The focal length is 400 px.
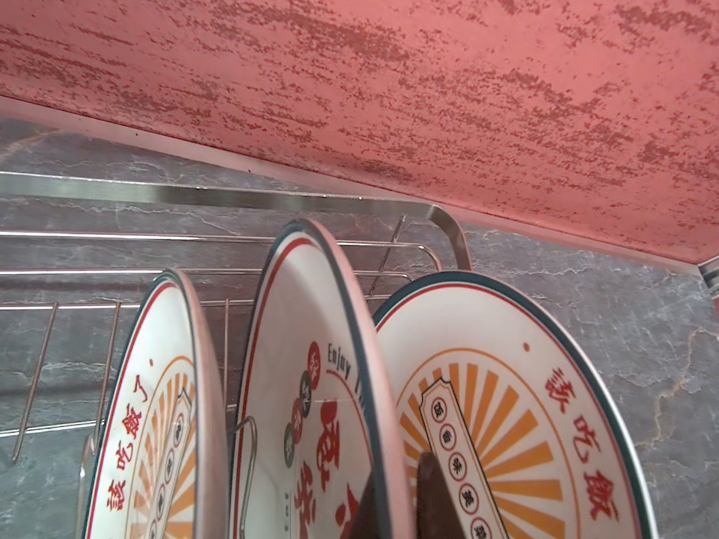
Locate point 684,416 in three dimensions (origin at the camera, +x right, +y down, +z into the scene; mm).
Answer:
(310, 131, 351)

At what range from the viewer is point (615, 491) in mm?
118

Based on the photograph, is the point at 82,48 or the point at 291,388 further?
the point at 82,48

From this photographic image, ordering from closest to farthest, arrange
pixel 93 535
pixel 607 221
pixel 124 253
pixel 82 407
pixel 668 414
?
pixel 93 535
pixel 82 407
pixel 124 253
pixel 668 414
pixel 607 221

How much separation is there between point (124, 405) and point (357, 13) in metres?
0.249

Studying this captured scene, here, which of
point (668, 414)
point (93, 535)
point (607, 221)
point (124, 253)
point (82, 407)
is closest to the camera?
point (93, 535)

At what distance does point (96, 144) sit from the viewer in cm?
32.3

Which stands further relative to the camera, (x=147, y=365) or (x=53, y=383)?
(x=53, y=383)

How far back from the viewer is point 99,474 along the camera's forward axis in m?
0.216

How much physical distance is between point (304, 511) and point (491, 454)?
79 millimetres

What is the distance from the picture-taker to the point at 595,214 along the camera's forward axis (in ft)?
1.341

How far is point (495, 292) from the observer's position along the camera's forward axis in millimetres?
164

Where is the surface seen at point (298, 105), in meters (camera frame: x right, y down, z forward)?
(-0.047, -0.124, 0.319)

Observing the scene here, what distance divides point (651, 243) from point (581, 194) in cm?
15.3

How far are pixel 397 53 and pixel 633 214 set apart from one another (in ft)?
1.049

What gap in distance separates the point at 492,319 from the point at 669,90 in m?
0.257

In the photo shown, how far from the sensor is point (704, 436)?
34.7 centimetres

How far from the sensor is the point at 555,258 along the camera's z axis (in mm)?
395

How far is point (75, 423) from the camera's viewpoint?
24.4 cm

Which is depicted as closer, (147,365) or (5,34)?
(147,365)

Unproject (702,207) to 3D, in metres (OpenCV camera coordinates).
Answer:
(0.374, -0.063, 0.391)

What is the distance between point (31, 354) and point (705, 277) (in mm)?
692

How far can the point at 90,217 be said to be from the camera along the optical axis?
298mm
